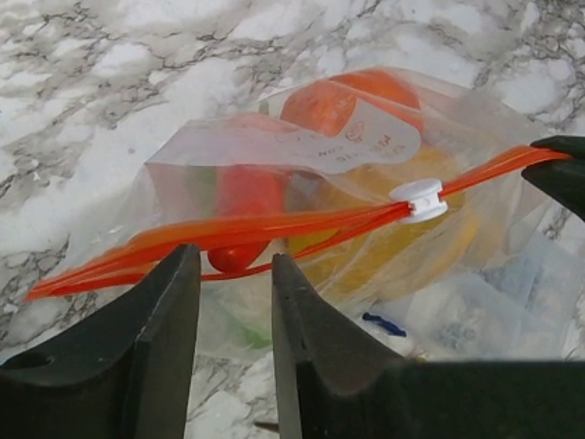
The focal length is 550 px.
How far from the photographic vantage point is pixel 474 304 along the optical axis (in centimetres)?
48.9

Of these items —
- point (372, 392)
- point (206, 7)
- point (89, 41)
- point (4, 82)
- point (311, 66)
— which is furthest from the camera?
point (311, 66)

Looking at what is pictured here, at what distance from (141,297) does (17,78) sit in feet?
1.030

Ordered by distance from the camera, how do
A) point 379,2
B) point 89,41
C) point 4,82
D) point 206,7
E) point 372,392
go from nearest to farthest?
point 372,392 → point 4,82 → point 89,41 → point 206,7 → point 379,2

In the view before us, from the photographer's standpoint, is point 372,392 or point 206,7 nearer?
point 372,392

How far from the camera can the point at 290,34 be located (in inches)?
17.59

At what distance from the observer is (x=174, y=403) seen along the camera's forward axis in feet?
0.357

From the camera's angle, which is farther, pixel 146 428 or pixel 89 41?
pixel 89 41

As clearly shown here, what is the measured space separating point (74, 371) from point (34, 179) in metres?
0.323

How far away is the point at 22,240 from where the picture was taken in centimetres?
34.3

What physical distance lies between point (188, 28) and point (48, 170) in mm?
152

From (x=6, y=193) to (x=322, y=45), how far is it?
0.901 feet

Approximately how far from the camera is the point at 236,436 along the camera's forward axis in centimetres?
39.1

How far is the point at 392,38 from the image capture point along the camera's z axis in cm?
49.2

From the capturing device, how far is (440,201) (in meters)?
0.169

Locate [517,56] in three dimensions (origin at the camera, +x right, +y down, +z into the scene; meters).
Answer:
(0.226, -0.165, 0.557)

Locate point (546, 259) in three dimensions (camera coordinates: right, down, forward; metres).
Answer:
(0.236, 0.037, 0.525)

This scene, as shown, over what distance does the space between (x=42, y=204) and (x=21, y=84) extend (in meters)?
0.083

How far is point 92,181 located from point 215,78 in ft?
0.403

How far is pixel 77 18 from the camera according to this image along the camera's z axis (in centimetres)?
37.3

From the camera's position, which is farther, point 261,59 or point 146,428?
point 261,59

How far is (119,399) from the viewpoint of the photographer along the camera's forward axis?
0.065 metres

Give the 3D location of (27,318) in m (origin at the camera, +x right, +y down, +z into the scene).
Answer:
(-0.170, 0.064, 0.340)
